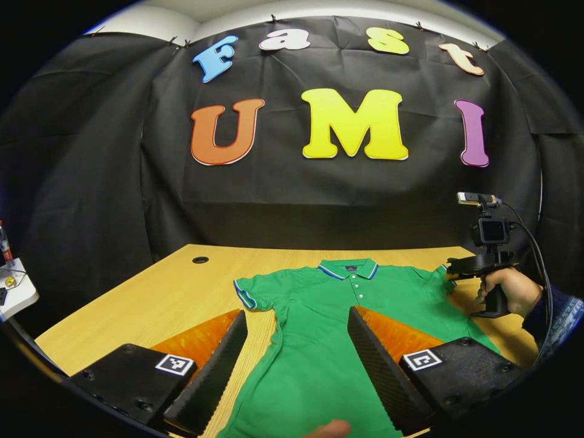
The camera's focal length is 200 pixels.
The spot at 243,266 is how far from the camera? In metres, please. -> About 0.514 m from the camera.
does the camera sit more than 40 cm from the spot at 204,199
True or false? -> true
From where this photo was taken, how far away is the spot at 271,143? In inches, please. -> It's 22.6 in away.
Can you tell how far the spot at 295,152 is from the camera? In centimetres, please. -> Close to 56.7 cm.
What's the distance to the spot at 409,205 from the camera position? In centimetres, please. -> Roughly 53.7 cm.
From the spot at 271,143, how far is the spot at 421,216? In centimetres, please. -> Around 55.8 cm, point to point.
